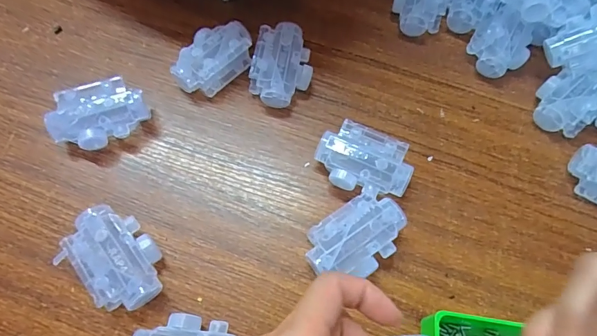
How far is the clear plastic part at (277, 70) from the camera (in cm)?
32.2
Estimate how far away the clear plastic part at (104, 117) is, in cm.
29.7
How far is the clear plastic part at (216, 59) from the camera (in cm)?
32.3
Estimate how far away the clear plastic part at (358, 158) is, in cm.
29.1
